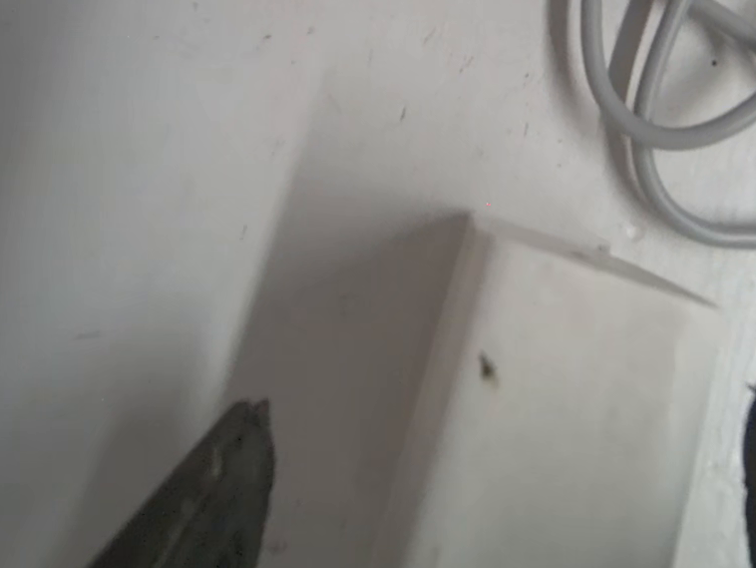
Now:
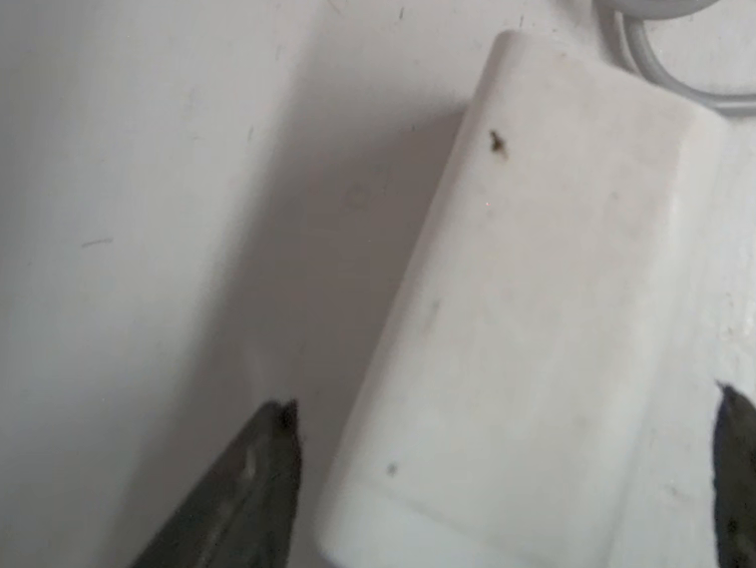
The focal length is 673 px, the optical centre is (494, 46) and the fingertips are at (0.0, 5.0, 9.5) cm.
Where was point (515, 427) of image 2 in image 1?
out of view
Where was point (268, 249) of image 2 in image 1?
[257, 354]
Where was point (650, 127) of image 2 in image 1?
[644, 334]
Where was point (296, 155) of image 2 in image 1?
[288, 259]
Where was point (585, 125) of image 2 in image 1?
[577, 340]
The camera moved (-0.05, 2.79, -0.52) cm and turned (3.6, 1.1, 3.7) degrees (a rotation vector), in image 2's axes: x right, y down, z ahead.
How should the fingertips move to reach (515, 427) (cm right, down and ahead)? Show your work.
In image 1: out of view, so can't triangulate
Depth by eye ~ 7.5 cm
Right of the camera ~ 0.2 cm
Down from the camera ~ 4.0 cm
From the fingertips = (right, down, depth) - fingertips = (0.2, 4.0, 7.5) - (0.0, 5.0, 9.5) = (0.2, -1.0, -2.0) cm
Would closing now pinch that exact spot? no
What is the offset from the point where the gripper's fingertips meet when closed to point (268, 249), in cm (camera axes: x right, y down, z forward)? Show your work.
In image 1: (257, 354)
Lens distortion: small
With the camera's turn undone = (257, 354) rotated by (-3.6, -1.1, -3.7) degrees = (257, 425)
Disparity in y = 425 - 249 = 176 px
Pixels from centre = 425 - 46 = 379 px
Depth = (focal length * move down - pixels from centre * move ahead) / disparity = (673 * 2.79 - 379 * (-0.52)) / 176 = (1877.67 - (-197.08)) / 176 = 2074.75 / 176 = 11.8 cm
Right of the camera ~ -4.0 cm
Down from the camera ~ 3.3 cm
From the fingertips = (right, down, depth) - fingertips = (-4.0, 3.3, 11.8) - (0.0, 5.0, 9.5) = (-4.0, -1.7, 2.3) cm
Would closing now pinch that exact spot? no
